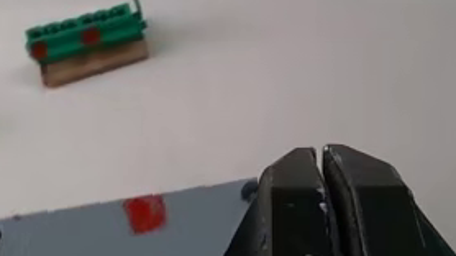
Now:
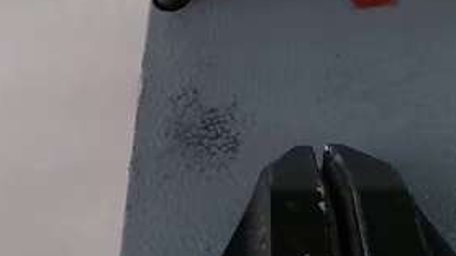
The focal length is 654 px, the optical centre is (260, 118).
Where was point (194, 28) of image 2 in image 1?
out of view
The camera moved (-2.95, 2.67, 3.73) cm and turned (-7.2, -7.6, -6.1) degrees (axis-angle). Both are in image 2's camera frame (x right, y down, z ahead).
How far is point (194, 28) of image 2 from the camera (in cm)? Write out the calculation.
In image 1: out of view, so can't triangulate
Depth by eye: about 12.6 cm
